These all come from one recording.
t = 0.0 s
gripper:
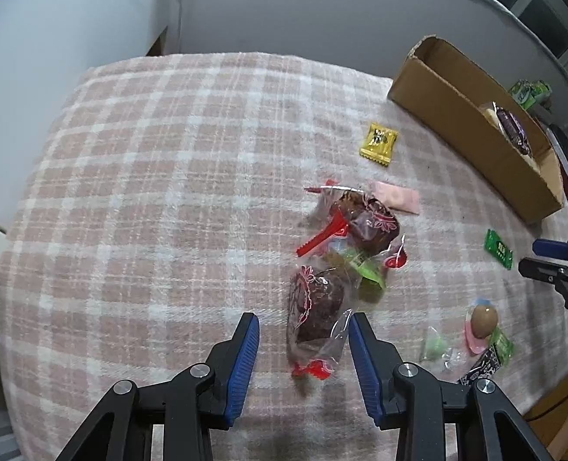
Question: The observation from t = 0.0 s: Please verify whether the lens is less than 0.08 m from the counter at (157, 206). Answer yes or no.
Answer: No.

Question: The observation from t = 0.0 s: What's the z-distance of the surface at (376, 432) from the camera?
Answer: Around 0.133 m.

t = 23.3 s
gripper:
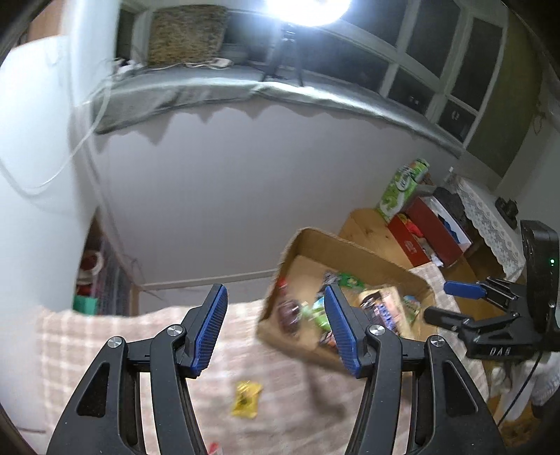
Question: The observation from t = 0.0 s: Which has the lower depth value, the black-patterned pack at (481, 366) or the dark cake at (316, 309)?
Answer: The dark cake.

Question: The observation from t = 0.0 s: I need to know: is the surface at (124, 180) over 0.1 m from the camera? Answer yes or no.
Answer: Yes.

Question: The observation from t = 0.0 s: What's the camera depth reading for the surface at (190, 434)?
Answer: Around 0.049 m.

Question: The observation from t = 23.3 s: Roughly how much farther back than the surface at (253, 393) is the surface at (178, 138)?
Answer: Around 0.259 m.

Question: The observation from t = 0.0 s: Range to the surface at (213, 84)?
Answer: Around 0.227 m.

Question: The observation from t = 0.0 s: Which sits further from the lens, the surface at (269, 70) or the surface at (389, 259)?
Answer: The surface at (269, 70).

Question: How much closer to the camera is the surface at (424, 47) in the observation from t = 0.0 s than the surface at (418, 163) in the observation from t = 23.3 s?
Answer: 0.464 m.

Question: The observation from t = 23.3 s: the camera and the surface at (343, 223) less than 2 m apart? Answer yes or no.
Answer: Yes.

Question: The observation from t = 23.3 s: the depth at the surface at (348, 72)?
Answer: Around 1.081 m.

